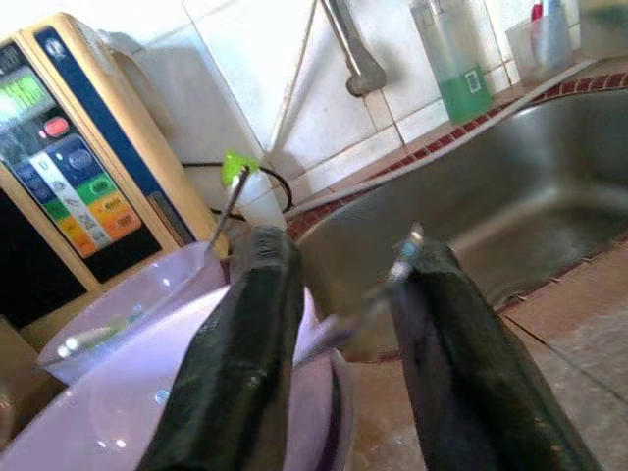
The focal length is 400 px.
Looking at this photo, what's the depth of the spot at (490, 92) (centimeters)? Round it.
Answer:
The camera is 56 cm from the spot at (490, 92).
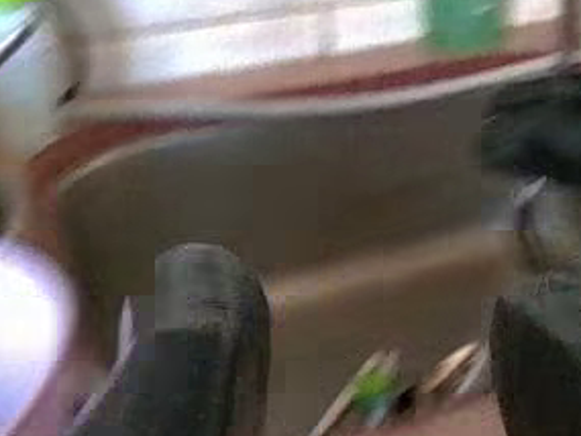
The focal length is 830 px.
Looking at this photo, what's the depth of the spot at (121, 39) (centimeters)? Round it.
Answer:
The camera is 59 cm from the spot at (121, 39).
